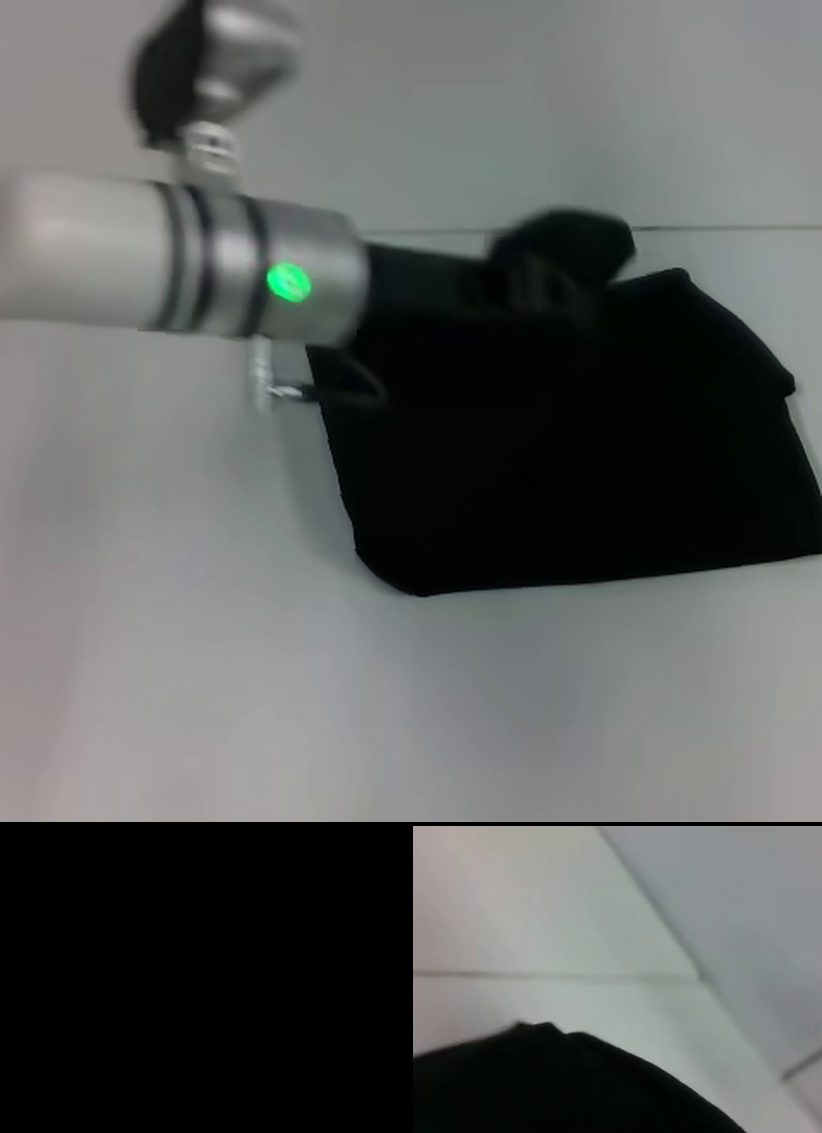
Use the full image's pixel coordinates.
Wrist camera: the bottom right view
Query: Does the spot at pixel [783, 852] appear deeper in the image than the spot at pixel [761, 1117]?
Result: Yes.
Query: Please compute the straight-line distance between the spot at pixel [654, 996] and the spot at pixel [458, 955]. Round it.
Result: 0.30 meters.
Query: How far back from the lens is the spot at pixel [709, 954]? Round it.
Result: 0.78 meters.
